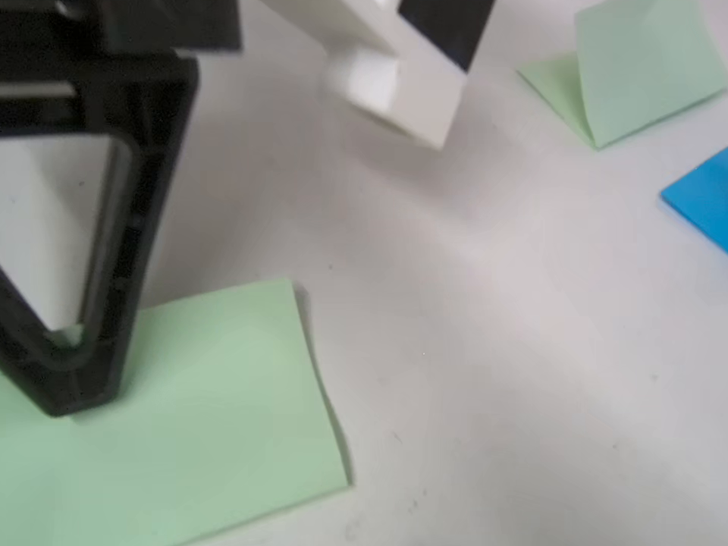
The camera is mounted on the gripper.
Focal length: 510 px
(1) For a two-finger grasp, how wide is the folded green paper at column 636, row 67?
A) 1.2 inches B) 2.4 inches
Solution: B)
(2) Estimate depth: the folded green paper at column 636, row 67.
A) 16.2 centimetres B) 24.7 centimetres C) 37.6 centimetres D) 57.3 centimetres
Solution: B)
